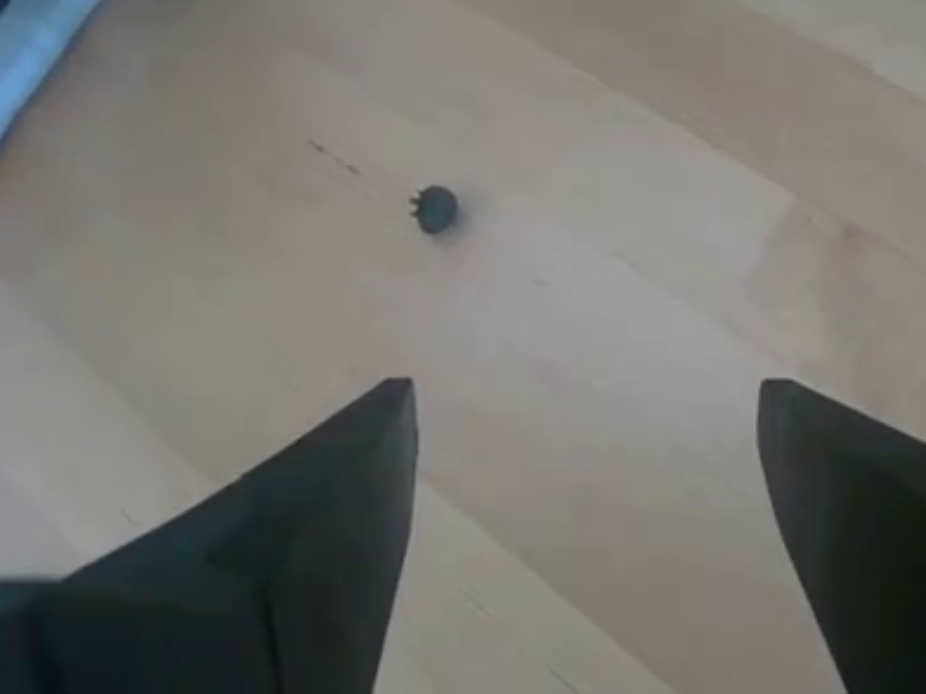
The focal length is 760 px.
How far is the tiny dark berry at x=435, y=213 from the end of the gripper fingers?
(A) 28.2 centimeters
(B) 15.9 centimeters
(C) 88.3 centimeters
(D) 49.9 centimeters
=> (B) 15.9 centimeters
